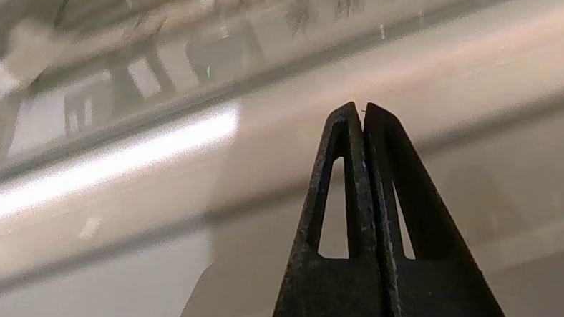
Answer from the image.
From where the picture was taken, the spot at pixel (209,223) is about 24 cm away.
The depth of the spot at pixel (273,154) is 21 cm.
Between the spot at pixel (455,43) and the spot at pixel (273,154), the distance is 9 cm.
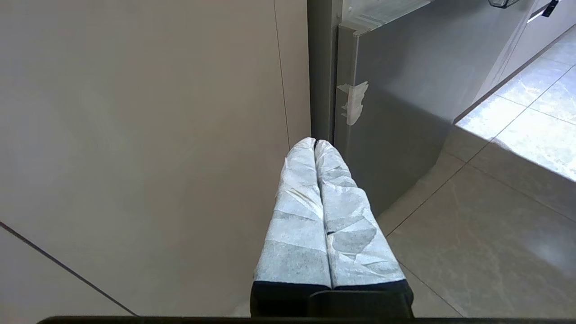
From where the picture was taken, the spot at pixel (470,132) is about 148 cm away.
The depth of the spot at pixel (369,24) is 54 cm.
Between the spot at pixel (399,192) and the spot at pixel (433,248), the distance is 25 cm.
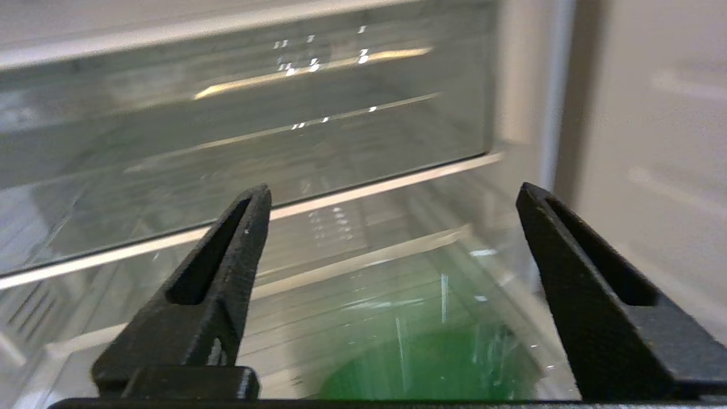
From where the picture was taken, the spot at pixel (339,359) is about 37 cm away.
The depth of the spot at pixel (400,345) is 38 cm.
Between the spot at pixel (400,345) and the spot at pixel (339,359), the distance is 6 cm.
